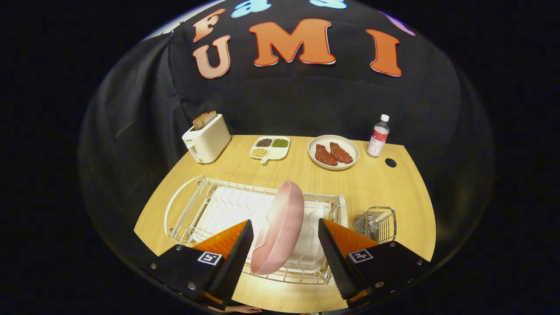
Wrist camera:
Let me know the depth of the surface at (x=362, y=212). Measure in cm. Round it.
I'd estimate 33cm.
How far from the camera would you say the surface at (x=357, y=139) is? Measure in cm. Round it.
62cm from the camera.
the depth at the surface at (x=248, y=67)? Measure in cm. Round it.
Its depth is about 49cm.
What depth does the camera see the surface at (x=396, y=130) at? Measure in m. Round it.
It's about 0.51m away.
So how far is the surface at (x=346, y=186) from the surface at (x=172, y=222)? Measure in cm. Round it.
60cm
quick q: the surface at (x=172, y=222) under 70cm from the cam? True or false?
true
